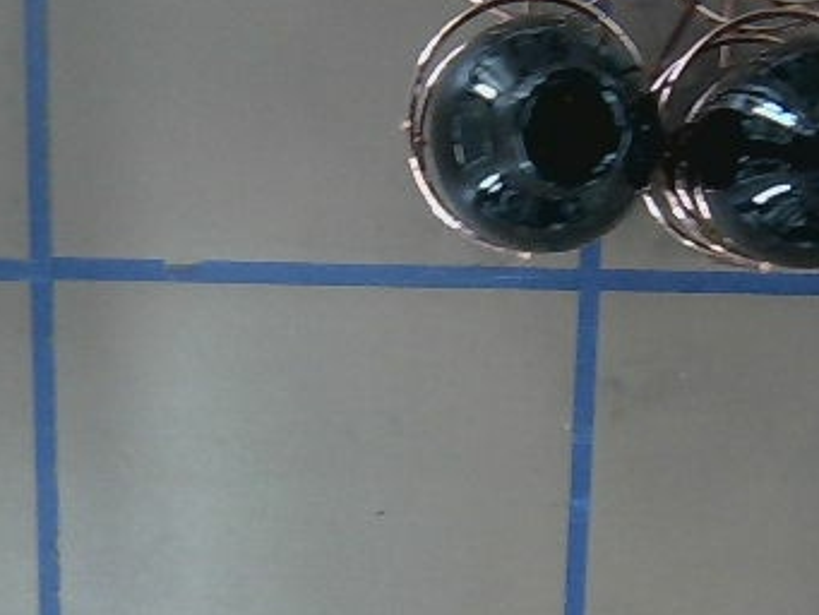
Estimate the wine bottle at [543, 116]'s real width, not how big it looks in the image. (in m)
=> It measures about 0.070 metres.
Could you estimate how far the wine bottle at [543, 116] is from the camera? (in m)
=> The depth is 0.241 metres.
